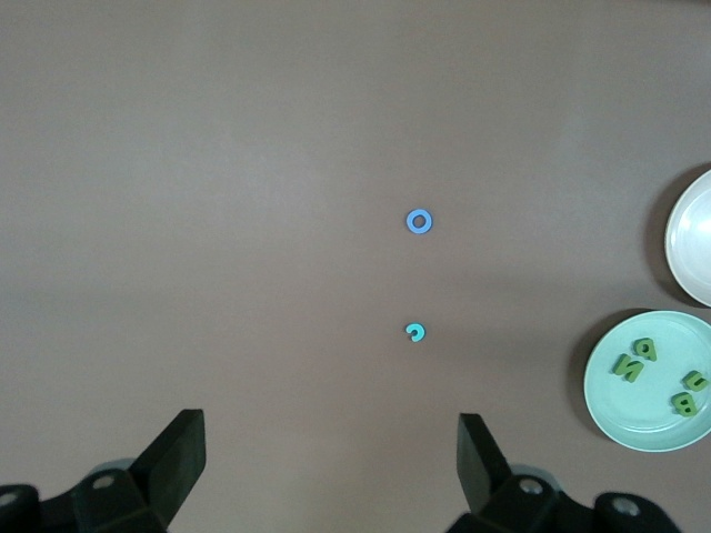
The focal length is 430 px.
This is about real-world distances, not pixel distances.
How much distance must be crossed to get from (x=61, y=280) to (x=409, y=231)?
0.507m

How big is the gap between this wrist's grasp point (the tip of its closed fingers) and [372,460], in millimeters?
519

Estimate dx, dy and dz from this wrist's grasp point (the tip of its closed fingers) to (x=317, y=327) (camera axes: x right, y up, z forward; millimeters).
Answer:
(-49, -17, 450)

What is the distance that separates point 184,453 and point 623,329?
0.616 metres

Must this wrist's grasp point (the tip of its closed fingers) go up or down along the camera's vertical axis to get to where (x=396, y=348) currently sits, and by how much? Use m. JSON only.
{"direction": "down", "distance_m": 0.047}

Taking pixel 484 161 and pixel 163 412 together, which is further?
pixel 163 412

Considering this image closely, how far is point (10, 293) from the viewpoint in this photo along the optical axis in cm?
62.6

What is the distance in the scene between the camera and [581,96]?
562mm

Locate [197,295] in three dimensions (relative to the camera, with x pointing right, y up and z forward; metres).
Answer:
(-0.232, -0.035, 0.615)

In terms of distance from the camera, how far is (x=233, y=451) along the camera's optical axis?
2.106 feet

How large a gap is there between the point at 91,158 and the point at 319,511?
0.611 meters

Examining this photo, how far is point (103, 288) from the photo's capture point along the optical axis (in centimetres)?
61.9

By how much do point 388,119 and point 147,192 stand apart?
1.147ft

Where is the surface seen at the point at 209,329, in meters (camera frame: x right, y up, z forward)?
(-0.216, -0.084, 0.621)

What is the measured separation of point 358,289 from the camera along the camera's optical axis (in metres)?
0.605

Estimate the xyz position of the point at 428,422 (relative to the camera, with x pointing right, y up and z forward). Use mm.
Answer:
(101, -220, 624)

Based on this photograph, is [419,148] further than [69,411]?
No

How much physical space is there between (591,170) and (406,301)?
0.999ft

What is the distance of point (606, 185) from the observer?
57.4 centimetres

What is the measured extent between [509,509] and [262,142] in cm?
56.5

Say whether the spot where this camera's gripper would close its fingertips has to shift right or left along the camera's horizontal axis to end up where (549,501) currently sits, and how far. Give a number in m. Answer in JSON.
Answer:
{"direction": "right", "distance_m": 0.055}

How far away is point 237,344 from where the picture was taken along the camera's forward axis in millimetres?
622

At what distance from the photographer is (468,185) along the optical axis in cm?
58.1

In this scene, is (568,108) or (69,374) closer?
(568,108)

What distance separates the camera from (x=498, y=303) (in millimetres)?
599
